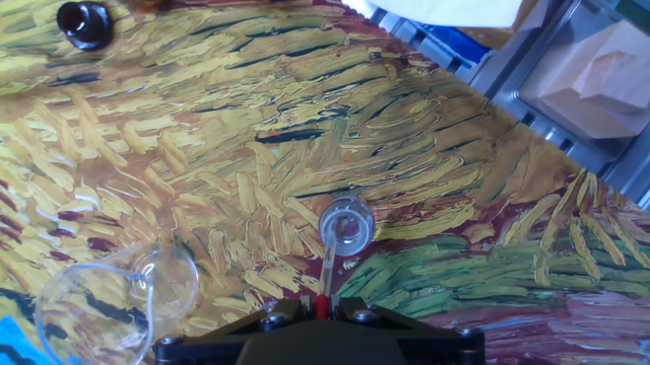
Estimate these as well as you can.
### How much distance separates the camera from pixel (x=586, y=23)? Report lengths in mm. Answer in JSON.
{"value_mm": 396}

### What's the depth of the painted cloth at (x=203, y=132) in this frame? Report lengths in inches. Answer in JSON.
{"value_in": 16.5}

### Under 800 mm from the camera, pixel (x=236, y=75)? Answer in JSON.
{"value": true}

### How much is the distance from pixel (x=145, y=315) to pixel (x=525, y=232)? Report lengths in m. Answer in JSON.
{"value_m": 0.353}

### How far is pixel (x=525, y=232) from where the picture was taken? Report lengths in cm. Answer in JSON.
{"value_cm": 40.5}

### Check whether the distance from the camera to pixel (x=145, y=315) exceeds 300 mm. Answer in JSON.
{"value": true}

